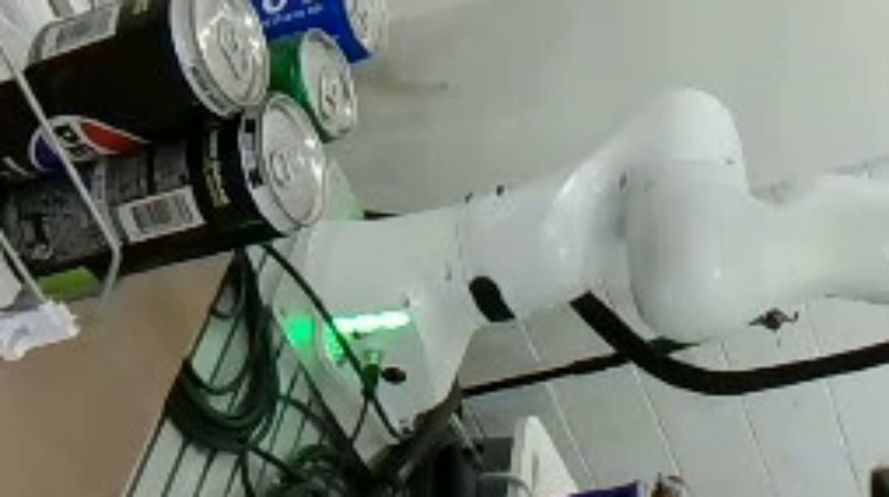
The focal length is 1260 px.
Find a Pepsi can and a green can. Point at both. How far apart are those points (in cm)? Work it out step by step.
Pepsi can: at (127, 71), depth: about 43.9 cm
Green can: at (313, 75), depth: about 54.2 cm
Difference in the image plane: about 4.9 cm
Depth difference = 54.2 - 43.9 = 10.3 cm
Straight-line distance = sqrt(difference in the image plane^2 + depth difference^2) = sqrt(4.9^2 + 10.3^2) = 11.4 cm
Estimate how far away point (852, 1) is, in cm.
205.2
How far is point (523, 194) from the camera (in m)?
1.08
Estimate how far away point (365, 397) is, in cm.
106.8
